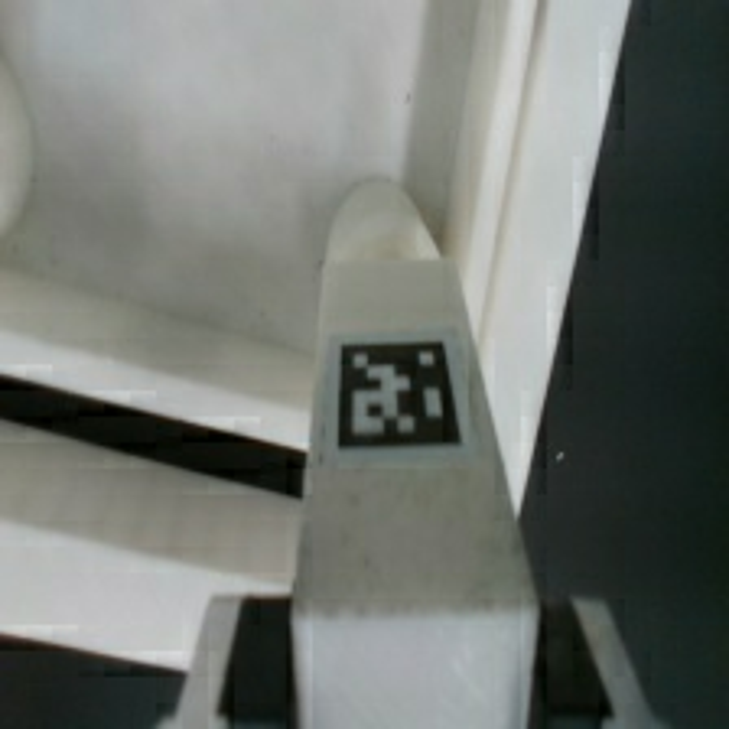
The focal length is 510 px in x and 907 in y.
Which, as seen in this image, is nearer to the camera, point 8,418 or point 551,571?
point 8,418

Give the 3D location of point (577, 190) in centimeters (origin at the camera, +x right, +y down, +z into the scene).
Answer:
(5.5, -2.5, 13.5)

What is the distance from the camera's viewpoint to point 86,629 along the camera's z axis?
0.471 ft

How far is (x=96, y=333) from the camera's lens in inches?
5.39

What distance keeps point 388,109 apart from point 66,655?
148mm

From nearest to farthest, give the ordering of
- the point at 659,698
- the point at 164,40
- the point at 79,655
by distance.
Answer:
the point at 164,40 → the point at 79,655 → the point at 659,698

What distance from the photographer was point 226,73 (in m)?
0.144

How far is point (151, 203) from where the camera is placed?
148 mm

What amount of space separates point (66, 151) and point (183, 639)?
8.3 centimetres

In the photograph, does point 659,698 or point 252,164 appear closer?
point 252,164

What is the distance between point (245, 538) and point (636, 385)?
137mm

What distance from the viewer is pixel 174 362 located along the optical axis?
137 mm

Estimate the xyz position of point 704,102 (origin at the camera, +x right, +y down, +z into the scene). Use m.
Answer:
(0.107, -0.046, 0.165)

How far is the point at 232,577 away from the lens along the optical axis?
0.147 metres

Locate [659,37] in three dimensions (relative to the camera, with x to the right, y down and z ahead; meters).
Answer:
(0.089, -0.056, 0.159)

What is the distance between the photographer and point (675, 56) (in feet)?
0.528

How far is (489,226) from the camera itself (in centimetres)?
13.5

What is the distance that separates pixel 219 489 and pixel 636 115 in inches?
5.79

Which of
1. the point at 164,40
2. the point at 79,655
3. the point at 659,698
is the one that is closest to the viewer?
the point at 164,40

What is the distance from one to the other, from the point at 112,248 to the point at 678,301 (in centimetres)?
18.4

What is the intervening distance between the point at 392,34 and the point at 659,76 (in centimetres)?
8.5

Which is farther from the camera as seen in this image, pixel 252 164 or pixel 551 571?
pixel 551 571

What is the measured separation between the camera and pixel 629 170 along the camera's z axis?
0.546 feet
